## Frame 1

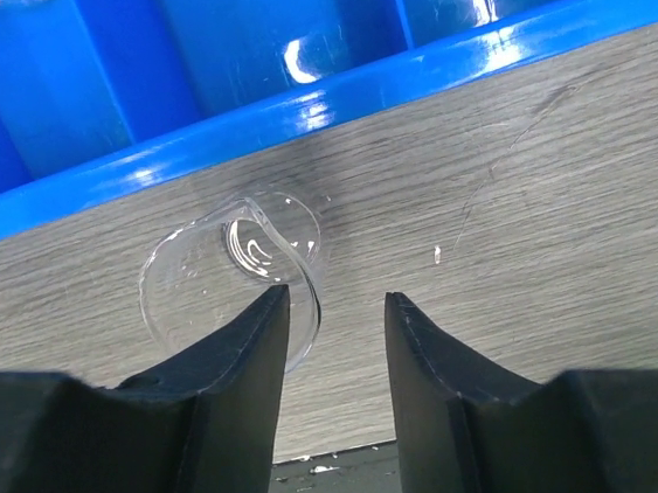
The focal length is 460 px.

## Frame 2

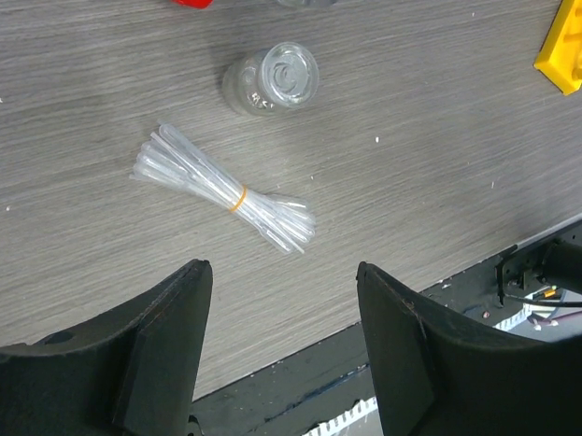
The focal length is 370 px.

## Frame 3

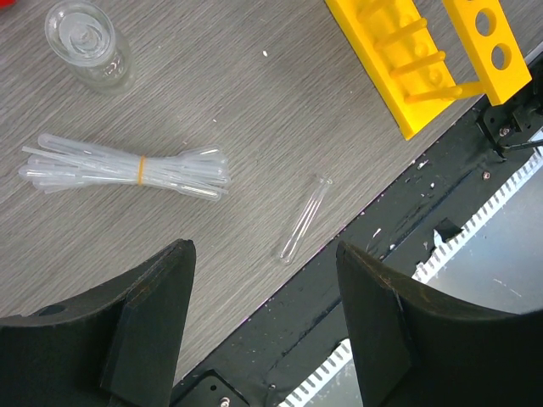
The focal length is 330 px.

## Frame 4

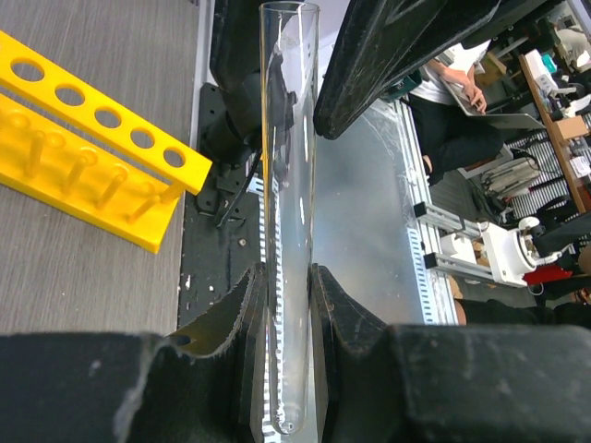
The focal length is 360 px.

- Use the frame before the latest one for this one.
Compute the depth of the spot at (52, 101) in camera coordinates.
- 27.5 centimeters
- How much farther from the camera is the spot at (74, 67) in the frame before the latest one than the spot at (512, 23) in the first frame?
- 11.2 centimeters
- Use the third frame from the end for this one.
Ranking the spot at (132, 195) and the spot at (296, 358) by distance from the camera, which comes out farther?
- the spot at (296, 358)
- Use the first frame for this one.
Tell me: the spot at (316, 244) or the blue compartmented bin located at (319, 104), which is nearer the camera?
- the blue compartmented bin located at (319, 104)
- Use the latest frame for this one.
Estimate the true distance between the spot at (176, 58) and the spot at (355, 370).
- 54.8 centimeters
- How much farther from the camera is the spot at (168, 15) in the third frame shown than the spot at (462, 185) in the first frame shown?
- 9.8 centimeters
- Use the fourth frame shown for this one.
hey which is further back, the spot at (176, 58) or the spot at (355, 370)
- the spot at (176, 58)
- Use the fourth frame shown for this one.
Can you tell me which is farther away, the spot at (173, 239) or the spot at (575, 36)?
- the spot at (575, 36)
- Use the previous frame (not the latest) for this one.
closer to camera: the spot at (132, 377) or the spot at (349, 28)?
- the spot at (132, 377)
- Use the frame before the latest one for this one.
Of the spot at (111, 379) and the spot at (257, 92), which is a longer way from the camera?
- the spot at (257, 92)
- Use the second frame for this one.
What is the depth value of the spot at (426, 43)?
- 36.6 centimeters
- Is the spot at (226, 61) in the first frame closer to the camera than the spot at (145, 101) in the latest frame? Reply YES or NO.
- YES
